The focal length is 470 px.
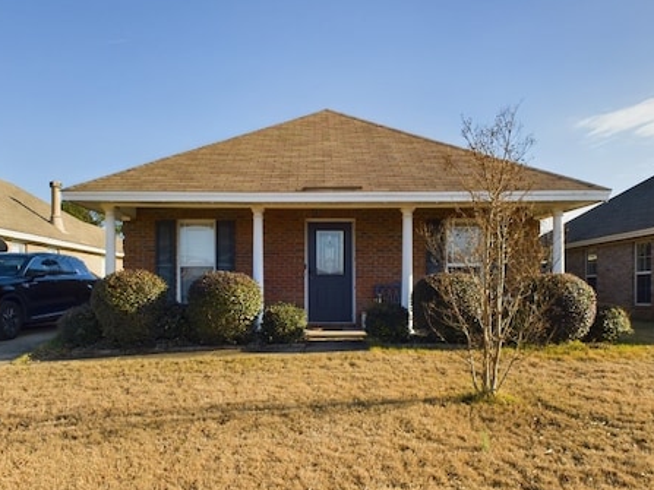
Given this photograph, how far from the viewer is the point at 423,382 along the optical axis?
5.98 metres

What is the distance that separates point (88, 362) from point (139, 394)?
7.32 feet

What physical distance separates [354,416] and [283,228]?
639 cm

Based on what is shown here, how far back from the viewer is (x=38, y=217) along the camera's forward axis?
20.2 metres

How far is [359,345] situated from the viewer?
27.0 ft

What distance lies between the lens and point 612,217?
17.8m

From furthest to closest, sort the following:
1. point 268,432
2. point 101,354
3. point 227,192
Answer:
1. point 227,192
2. point 101,354
3. point 268,432

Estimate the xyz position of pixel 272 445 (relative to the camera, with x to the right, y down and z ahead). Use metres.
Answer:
(-0.49, 1.80, 4.11)

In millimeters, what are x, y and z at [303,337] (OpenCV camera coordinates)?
(-442, 1719, 8641)

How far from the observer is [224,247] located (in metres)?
10.7

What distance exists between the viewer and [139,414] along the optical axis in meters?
4.81

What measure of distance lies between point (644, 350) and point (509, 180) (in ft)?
15.6

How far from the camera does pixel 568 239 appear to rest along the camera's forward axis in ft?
62.8

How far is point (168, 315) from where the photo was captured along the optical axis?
8.33m

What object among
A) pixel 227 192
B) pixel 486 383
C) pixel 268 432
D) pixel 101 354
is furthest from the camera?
pixel 227 192

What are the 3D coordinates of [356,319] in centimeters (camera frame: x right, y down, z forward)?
(65, 170, 1060)

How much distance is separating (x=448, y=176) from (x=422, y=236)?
148 cm

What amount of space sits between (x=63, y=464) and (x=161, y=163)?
26.3ft

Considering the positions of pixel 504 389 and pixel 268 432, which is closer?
pixel 268 432

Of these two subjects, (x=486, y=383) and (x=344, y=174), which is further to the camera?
(x=344, y=174)

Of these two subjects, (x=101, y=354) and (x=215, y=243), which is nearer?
(x=101, y=354)

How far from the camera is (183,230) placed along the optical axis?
10.7 m

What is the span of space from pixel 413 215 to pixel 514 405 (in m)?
5.99
